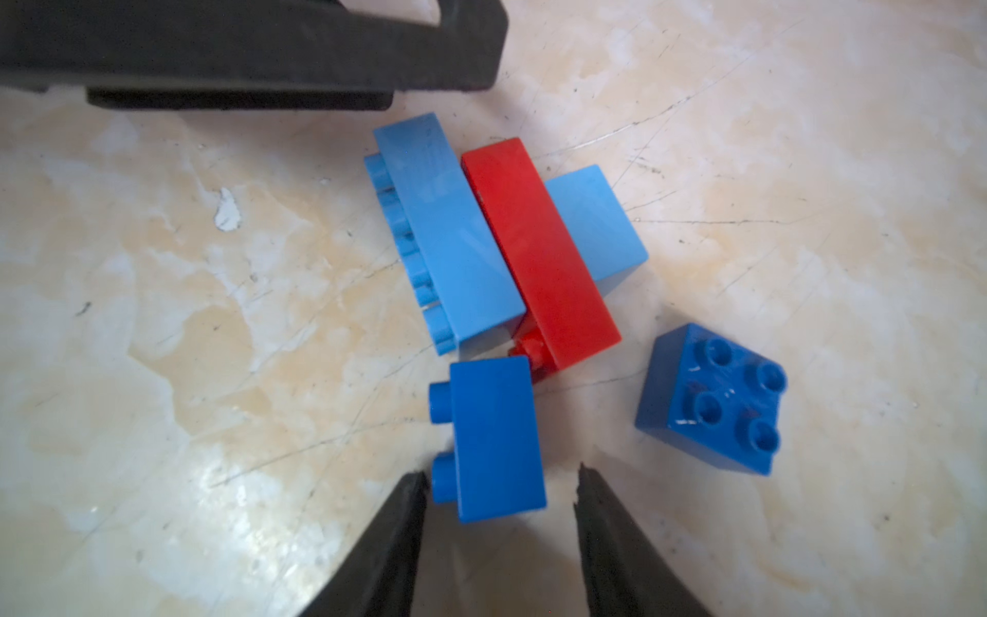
Prompt: In gripper-forward terms, how far away is the long blue brick at (468, 296) from the tips?
Response: Roughly 16 mm.

Prompt: Please estimate how far the long red plastic brick at (567, 328) lies ahead of the gripper tips along its pointing axis.
Response: 14 mm or so.

Prompt: need the TCP aimed at the long blue brick at (468, 296), camera frame up or down?
Response: Shift up.

Prompt: In the gripper frame, what is the left/right and up/down move toward the long red plastic brick at (567, 328)?
Response: About 17 mm to the right and 43 mm up.

